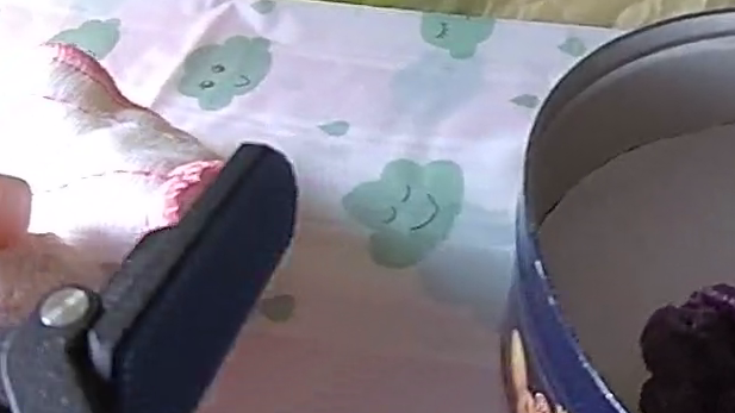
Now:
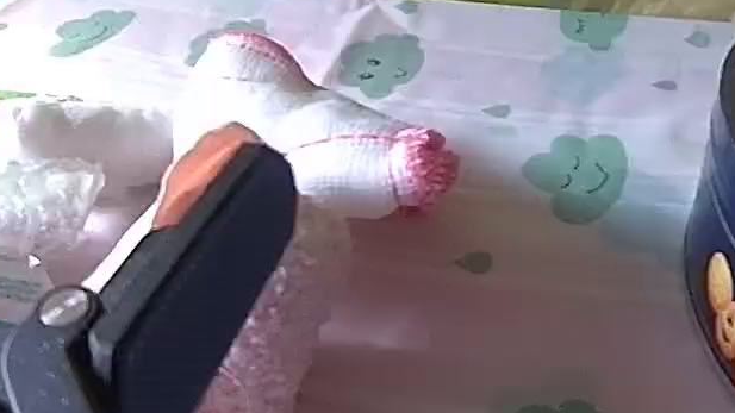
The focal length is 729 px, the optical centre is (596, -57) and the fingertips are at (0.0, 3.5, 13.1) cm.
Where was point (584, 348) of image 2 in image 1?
out of view
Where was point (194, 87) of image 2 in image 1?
[10, 103]
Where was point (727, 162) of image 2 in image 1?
[525, 228]
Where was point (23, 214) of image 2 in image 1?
out of view
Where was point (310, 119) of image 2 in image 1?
[94, 148]
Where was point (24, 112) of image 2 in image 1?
out of view
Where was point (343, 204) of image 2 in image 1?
[98, 248]
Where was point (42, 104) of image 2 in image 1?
out of view
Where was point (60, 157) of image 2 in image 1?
out of view
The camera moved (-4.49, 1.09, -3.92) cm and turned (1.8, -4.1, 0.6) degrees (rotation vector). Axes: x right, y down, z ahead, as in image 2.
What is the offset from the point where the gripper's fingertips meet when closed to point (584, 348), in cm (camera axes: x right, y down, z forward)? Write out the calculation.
In image 1: out of view, so can't triangulate
Depth by eye ≈ 20.6 cm
Right of the camera ≈ -0.4 cm
Down from the camera ≈ 12.9 cm
Offset = (right, down, depth) − fingertips = (-0.4, 12.9, 20.6) − (0.0, 3.5, 13.1) = (-0.4, 9.4, 7.5) cm
If I closed now, would that point be between the fingertips? no
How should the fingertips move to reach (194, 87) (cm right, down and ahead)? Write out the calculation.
In image 1: (10, 103)
Lens distortion: too large to triangulate
Depth by eye ≈ 24.0 cm
Right of the camera ≈ -15.1 cm
Down from the camera ≈ 5.4 cm
Offset = (right, down, depth) − fingertips = (-15.1, 5.4, 24.0) − (0.0, 3.5, 13.1) = (-15.1, 1.9, 10.9) cm
If I closed now, would that point be between the fingertips? no
